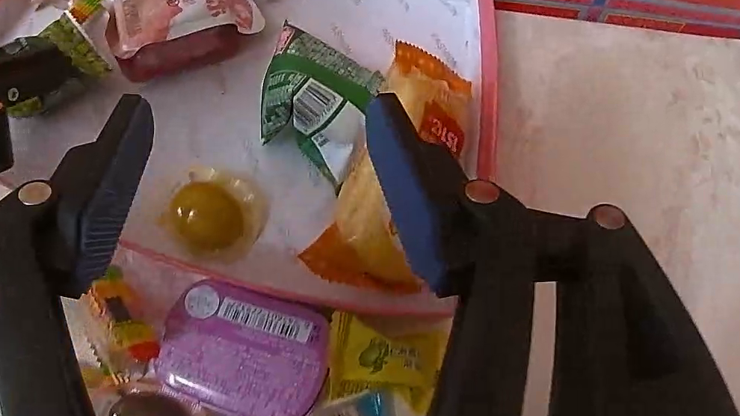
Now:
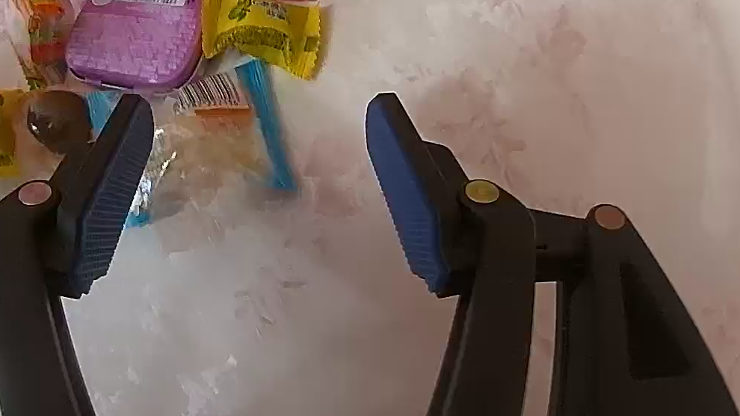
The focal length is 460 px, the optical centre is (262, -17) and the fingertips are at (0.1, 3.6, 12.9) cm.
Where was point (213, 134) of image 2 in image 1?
out of view
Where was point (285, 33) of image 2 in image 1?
[419, 385]
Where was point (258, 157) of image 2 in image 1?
out of view
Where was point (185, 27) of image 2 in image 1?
[307, 370]
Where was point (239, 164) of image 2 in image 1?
out of view
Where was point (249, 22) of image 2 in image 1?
[384, 376]
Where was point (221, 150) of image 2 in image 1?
out of view
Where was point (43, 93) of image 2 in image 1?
[127, 394]
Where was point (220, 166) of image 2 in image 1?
out of view
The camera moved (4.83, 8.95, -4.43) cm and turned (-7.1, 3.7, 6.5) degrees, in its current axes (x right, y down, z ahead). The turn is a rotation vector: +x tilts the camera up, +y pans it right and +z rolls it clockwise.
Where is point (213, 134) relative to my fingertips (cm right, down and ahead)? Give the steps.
Match in image 1: out of view, so can't triangulate
Estimated depth ≈ 13.4 cm
Right of the camera ≈ -1.5 cm
Down from the camera ≈ 4.6 cm
From the fingertips = (right, down, depth) − fingertips = (-1.5, 4.6, 13.4) − (0.1, 3.6, 12.9) = (-1.6, 1.0, 0.5) cm
Is that point where the fingertips would close? maybe
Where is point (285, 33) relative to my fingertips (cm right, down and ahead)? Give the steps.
Match in image 1: (419, 385)
Lens distortion: too large to triangulate
Estimated depth ≈ 15.9 cm
Right of the camera = (x − centre x) × depth / focal length = (285 − 262) × 15.9 / 460 = 0.8 cm
Down from the camera = (y − centre y) × depth / focal length = (33 − (-17)) × 15.9 / 460 = 1.7 cm
From the fingertips = (right, down, depth) − fingertips = (0.8, 1.7, 15.9) − (0.1, 3.6, 12.9) = (0.7, -1.9, 3.0) cm
Is that point where the fingertips would close? no
